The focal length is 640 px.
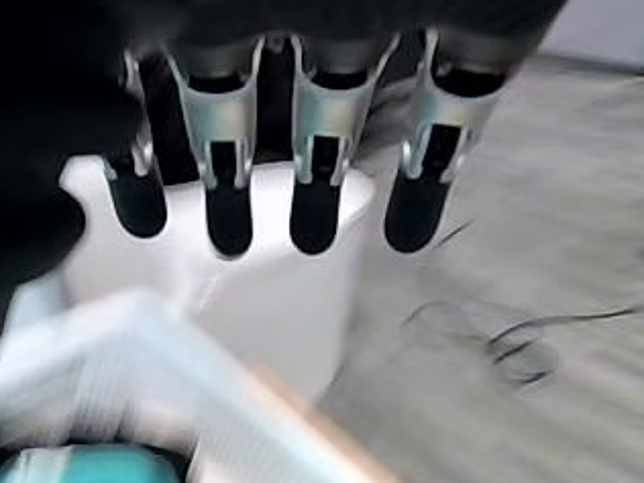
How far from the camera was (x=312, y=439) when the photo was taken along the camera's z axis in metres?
0.397

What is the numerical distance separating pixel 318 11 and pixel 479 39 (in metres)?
0.032

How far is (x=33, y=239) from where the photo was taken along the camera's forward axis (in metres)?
0.062

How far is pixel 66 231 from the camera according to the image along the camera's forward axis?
7.0cm

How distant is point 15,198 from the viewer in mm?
60

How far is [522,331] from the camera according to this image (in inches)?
73.02

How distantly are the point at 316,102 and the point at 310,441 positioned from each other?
0.939 ft

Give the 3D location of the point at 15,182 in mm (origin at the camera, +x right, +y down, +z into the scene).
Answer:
(-29, -6, 59)

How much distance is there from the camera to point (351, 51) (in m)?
0.139

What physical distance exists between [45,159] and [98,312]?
447 millimetres

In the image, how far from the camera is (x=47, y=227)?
0.210 ft

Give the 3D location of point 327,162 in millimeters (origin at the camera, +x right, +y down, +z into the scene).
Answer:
(1, -21, 177)

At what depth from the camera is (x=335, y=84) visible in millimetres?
154

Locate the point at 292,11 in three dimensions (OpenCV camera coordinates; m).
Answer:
(-0.004, -0.026, 0.079)

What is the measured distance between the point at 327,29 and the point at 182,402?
0.422 meters

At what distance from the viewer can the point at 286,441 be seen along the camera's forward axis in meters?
0.398
